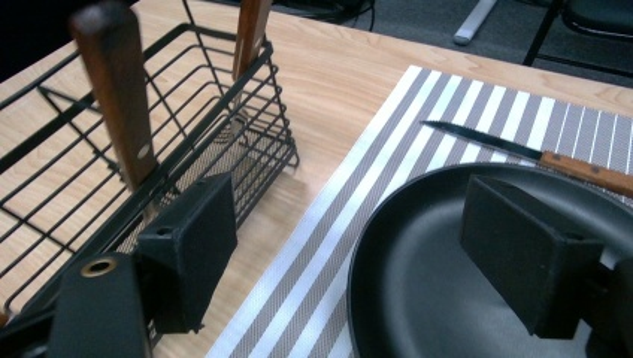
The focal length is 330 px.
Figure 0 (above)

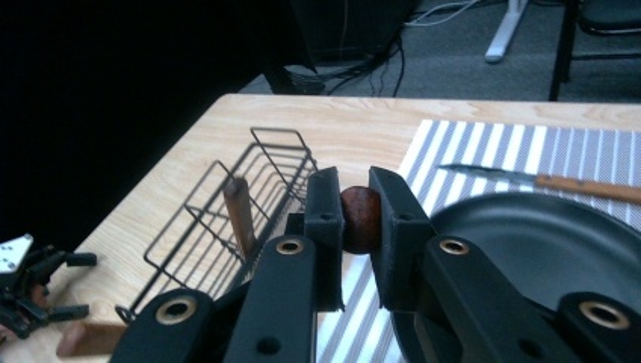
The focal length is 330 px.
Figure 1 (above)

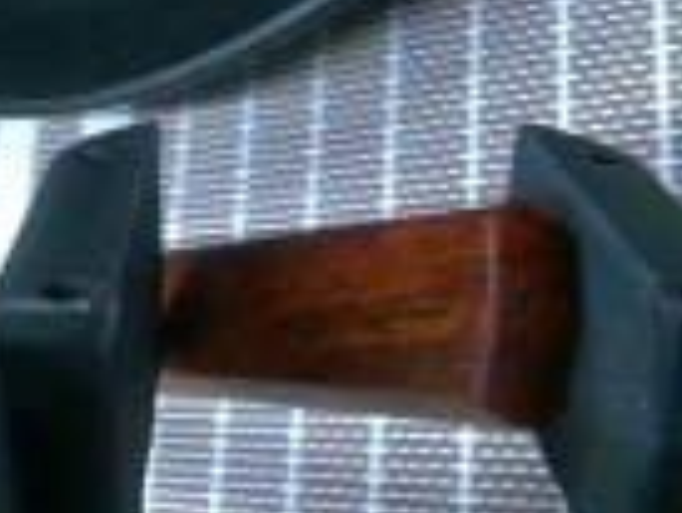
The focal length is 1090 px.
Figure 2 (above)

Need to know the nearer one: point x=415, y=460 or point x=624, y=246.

Point x=624, y=246.

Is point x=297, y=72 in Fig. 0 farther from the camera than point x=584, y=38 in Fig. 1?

No.

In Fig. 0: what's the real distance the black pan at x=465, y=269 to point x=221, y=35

0.232 m.

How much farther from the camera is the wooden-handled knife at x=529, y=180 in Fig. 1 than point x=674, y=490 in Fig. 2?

0.267 m.

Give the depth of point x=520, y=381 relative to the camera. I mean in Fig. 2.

0.089 m.

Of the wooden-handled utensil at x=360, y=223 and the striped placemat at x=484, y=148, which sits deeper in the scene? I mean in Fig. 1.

The striped placemat.

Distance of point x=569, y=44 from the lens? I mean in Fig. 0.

1.247 m.

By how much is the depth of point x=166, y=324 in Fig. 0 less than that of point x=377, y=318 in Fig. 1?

0.248 m.

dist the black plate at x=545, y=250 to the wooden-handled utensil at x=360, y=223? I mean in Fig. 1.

0.282 m.

